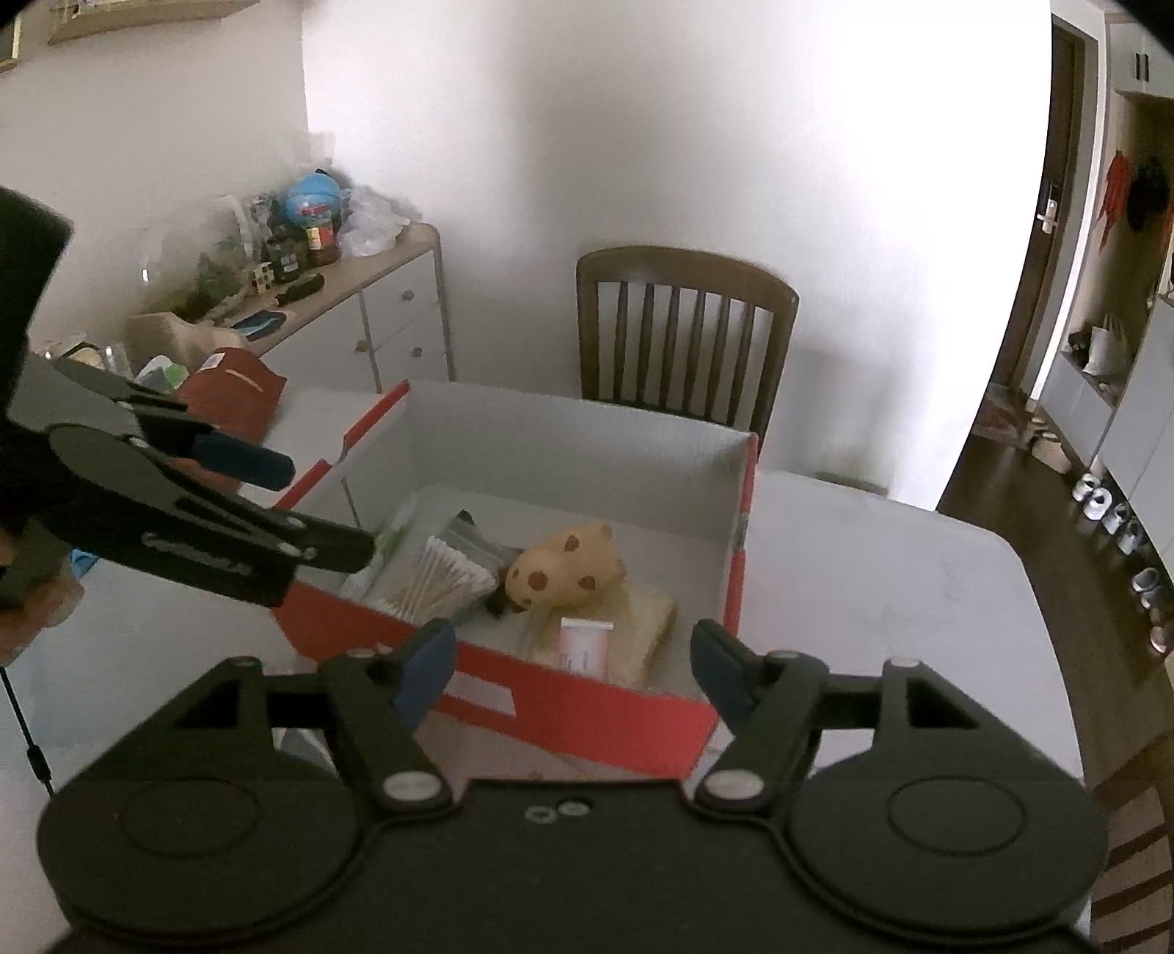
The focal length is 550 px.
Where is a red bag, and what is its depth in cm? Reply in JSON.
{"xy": [232, 393], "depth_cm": 53.7}
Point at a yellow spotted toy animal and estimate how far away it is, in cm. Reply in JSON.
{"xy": [562, 569], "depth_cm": 32.7}
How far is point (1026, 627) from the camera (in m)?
0.344
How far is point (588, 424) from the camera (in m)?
0.398
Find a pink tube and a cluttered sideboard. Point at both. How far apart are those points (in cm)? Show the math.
Pink tube: at (584, 646), depth ≈ 29.1 cm
Cluttered sideboard: at (345, 309), depth ≈ 88.0 cm
Gap in the image plane ≈ 59.4 cm
Depth gap = 88.0 - 29.1 = 58.9 cm
Distance = √(gap in the image plane² + depth gap²) = √(59.4² + 58.9²) = 83.7 cm
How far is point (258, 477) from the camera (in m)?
0.223
